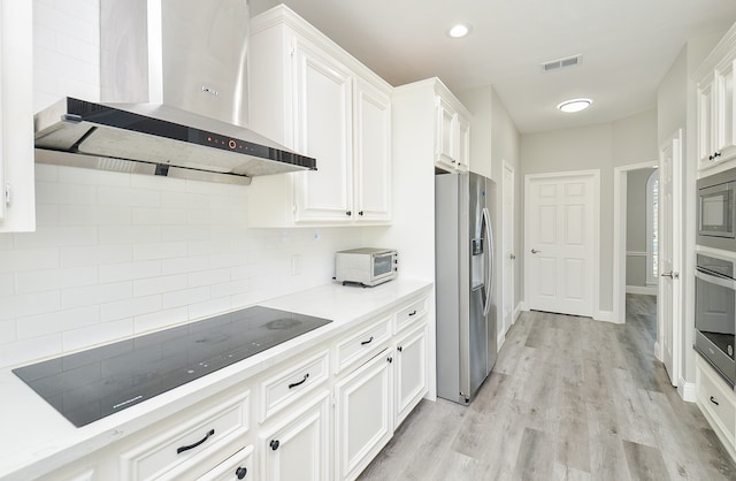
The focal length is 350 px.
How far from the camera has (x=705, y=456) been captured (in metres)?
2.04

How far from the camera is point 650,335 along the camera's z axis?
4.22 m

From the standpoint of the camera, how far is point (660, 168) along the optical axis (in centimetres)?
335

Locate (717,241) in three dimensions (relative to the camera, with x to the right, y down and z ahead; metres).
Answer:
(2.19, 0.00, 2.19)

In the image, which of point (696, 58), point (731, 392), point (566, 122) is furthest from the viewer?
point (566, 122)

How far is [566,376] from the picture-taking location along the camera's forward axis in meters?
3.11

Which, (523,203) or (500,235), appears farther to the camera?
(523,203)

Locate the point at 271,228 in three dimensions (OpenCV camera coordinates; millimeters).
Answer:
(-558, -70, 2033)

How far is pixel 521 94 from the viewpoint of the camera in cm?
383

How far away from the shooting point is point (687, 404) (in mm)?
2604

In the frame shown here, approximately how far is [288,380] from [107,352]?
65 centimetres

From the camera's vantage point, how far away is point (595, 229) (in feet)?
16.1

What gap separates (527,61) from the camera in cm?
307

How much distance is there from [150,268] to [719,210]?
3.18 meters

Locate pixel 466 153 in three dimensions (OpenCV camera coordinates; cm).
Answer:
(96, -85, 341)

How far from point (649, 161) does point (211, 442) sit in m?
5.43

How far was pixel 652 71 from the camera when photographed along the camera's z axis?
129 inches

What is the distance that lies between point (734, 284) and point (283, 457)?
2.51 m

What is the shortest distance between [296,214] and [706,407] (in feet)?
9.86

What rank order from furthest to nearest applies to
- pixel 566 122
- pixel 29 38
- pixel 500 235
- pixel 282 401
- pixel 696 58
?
pixel 566 122
pixel 500 235
pixel 696 58
pixel 282 401
pixel 29 38

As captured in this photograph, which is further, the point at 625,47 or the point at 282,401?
the point at 625,47

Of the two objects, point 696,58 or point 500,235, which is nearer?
point 696,58

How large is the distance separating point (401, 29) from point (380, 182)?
1114 millimetres
